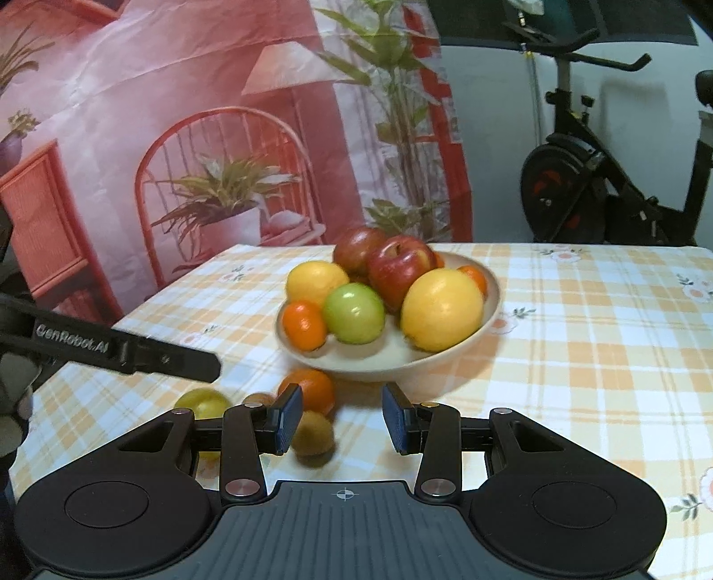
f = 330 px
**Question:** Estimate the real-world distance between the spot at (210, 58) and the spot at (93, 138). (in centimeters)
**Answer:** 30.5 centimeters

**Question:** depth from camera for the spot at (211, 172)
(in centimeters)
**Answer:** 63.6 centimeters

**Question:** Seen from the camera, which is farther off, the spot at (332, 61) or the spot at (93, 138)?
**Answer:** the spot at (332, 61)

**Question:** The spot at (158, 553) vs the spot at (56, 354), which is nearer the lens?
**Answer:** the spot at (158, 553)

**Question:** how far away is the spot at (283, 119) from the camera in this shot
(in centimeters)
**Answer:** 65.6 centimeters

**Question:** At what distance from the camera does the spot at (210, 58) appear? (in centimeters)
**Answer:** 52.4 centimeters

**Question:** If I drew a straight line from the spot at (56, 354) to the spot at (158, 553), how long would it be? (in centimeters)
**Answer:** 11.0 centimeters

